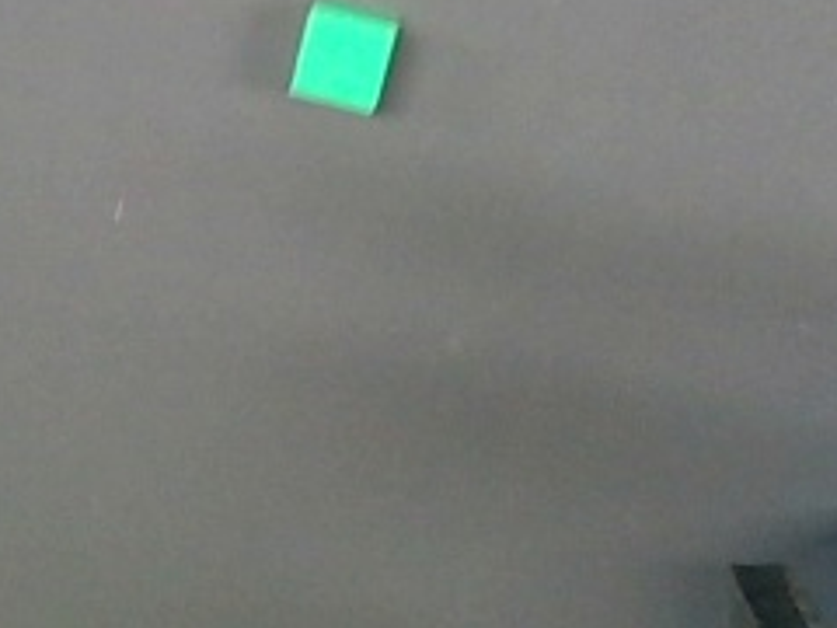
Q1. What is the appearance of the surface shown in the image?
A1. Plain, smooth-looking and grey

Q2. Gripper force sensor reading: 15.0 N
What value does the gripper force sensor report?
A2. 15.0 N

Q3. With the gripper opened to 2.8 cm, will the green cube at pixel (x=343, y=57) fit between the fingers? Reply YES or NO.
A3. NO

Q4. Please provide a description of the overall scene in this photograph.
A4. A bright green block rests near the top of the view on a plain grey surface that is otherwise almost empty. A dark object, possibly part of the gripper, is partly visible in the lower right corner, and a small pale mark can be seen toward the left.

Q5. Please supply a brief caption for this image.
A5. Green block on a grey surface

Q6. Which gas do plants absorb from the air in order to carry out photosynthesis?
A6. Plants absorb carbon dioxide from the air for photosynthesis.

